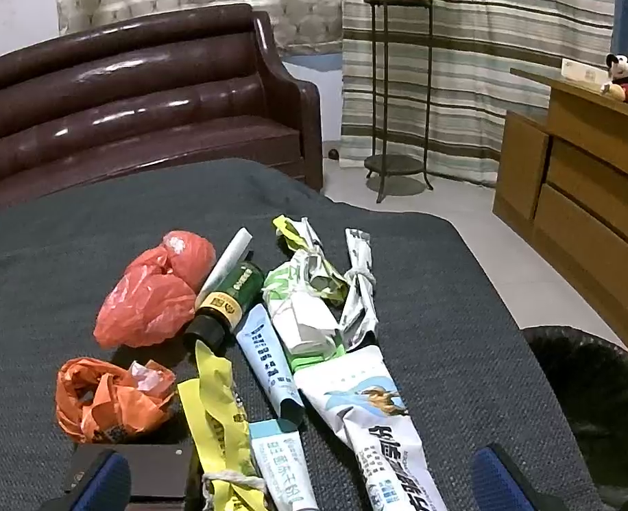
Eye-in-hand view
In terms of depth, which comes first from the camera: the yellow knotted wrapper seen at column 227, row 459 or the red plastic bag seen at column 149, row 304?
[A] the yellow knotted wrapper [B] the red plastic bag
A
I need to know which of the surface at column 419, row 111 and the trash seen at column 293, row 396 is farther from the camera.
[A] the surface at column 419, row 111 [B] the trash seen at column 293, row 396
A
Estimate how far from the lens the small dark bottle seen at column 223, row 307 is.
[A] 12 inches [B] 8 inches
B
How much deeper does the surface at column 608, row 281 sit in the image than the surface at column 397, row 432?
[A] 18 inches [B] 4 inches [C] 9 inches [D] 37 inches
D
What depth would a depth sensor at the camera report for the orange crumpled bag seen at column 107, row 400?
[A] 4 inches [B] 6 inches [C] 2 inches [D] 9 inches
B
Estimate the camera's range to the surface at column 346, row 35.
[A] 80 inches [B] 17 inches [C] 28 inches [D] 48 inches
A
